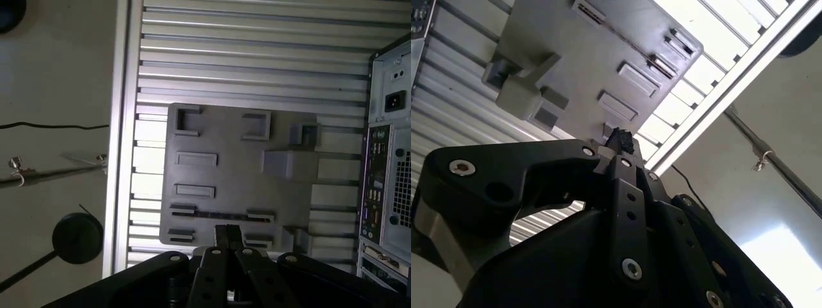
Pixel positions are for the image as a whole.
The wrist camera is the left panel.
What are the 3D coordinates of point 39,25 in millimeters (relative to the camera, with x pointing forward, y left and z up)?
(1157, 767, 606)

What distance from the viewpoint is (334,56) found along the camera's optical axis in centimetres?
37.0

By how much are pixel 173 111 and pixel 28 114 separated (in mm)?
1118

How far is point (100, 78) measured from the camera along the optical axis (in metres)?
1.16

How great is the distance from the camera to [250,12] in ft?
1.21

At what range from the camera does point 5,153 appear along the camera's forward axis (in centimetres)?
117.0

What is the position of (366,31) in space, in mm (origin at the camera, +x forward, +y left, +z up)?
(368, -237, 184)

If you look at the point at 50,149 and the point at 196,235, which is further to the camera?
the point at 50,149

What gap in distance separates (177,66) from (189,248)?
0.27 m

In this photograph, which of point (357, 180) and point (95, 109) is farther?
point (95, 109)

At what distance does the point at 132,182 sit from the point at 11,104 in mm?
1154

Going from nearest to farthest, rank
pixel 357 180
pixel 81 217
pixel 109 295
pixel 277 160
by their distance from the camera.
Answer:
pixel 109 295
pixel 277 160
pixel 357 180
pixel 81 217

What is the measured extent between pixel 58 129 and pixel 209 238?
3.562ft

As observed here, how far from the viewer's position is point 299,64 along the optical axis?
1.217ft

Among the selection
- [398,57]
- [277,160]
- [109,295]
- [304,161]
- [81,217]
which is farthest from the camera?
[81,217]

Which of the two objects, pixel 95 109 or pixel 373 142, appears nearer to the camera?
pixel 373 142

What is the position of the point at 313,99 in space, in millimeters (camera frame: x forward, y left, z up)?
(372, -158, 84)

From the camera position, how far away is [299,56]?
14.59 inches

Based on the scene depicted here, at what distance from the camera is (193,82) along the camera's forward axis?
37.2 cm

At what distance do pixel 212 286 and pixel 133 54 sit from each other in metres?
0.36

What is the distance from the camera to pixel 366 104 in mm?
371

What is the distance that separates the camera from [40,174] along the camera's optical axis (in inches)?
19.84

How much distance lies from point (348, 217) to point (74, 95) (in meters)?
1.19
